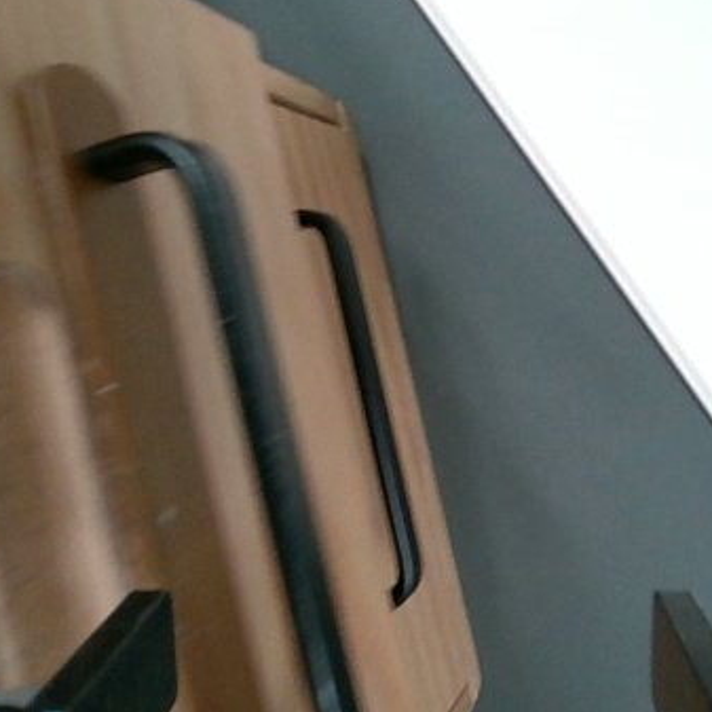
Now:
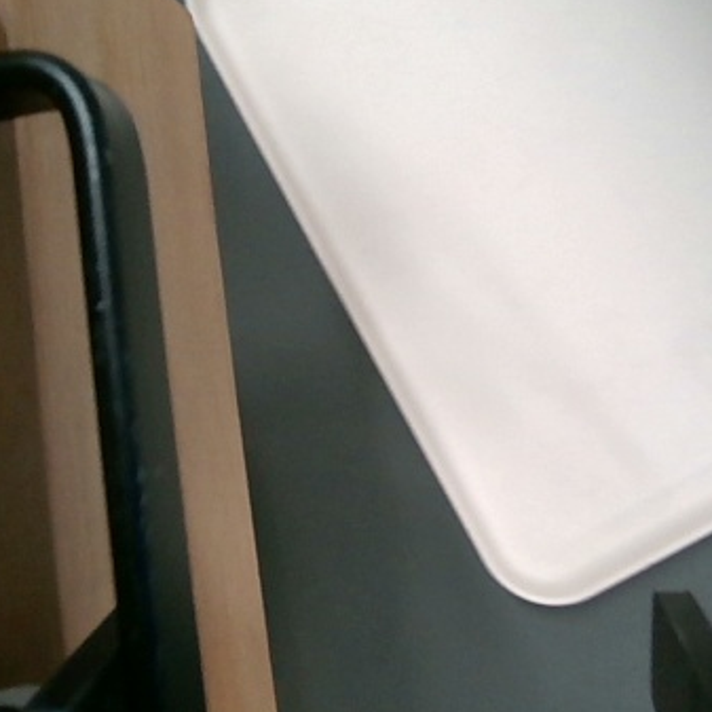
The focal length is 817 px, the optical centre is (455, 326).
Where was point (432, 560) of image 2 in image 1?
[673, 444]
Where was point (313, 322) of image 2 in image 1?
[536, 234]
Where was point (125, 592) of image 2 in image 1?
on the gripper
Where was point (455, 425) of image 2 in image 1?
[686, 317]
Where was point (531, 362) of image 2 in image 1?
out of view
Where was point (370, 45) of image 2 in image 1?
out of view
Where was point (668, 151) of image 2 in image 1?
out of view
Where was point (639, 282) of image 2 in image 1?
out of view
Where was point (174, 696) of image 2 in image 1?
on the gripper
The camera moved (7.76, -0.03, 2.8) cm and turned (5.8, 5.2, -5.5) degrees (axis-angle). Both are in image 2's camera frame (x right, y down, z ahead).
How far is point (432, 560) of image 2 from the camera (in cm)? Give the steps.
Match in image 1: (673, 444)
Lens distortion: small
Corrected for the turn = (673, 444) rotated by (-5.8, -5.2, 5.5) degrees = (583, 544)
Parallax in x = 583 − 432 = 151 px
Pixels from centre = 583 − 455 = 128 px
Depth = (focal length × move right − pixels from centre × move ahead) / parallax = (817 × 7.76 − 128 × 2.8) / 151 = (6339.92 − 358.4) / 151 = 5981.52 / 151 = 39.6 cm
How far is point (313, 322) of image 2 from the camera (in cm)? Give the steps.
Match in image 1: (536, 234)
Lens distortion: small
Corrected for the turn = (536, 234) rotated by (-5.8, -5.2, 5.5) degrees = (466, 322)
Parallax in x = 466 − 313 = 153 px
Pixels from centre = 466 − 455 = 11 px
Depth = (focal length × move right − pixels from centre × move ahead) / parallax = (817 × 7.76 − 11 × 2.8) / 153 = (6339.92 − 30.8) / 153 = 6309.12 / 153 = 41.2 cm
